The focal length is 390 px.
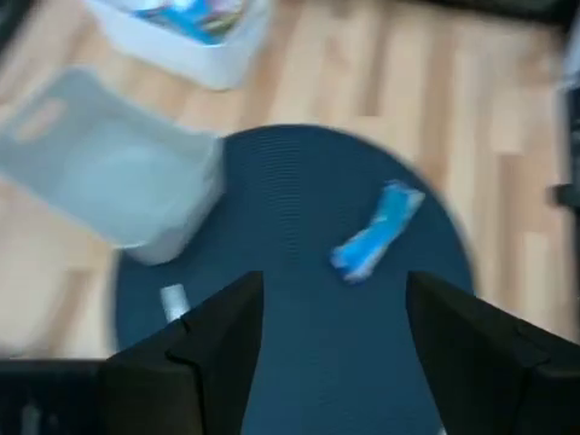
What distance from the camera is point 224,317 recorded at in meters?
0.076

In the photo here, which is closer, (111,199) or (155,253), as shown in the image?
(155,253)

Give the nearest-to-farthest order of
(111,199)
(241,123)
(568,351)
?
(568,351) < (111,199) < (241,123)

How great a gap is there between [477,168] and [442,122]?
73 millimetres

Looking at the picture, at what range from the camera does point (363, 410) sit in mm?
354

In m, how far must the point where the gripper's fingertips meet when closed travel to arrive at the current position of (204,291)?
0.308

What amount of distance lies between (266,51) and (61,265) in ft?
1.182

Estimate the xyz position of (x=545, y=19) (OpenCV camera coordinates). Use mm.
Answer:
(371, -287, 553)

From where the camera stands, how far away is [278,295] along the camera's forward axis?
0.394 m

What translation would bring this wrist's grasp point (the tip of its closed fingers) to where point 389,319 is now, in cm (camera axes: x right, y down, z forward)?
(8.6, 8.2, 27.7)

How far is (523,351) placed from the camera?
0.201 ft

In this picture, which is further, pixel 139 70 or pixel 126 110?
pixel 139 70

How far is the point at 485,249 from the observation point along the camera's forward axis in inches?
16.49

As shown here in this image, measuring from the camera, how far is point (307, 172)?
45.1 centimetres

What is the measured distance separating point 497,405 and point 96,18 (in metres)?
0.643

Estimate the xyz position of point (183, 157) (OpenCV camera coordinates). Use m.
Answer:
(-0.122, -0.068, 0.453)

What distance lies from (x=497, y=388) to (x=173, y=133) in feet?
1.357

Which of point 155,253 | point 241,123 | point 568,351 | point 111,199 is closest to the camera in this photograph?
point 568,351

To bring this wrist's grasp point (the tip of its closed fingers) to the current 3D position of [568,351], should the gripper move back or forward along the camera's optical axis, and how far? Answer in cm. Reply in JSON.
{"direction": "back", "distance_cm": 4.8}

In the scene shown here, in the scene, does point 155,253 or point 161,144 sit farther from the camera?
point 161,144

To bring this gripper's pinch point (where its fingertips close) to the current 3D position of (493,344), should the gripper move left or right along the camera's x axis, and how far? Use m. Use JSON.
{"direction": "right", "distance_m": 0.021}

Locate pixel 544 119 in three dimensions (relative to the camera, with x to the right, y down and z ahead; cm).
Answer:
(32.8, -12.7, 49.2)

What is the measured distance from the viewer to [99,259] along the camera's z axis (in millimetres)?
410

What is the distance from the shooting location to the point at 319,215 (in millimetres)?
429

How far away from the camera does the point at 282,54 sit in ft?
1.721

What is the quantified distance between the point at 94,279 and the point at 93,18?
37.2 cm

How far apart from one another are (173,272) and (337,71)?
0.327 meters
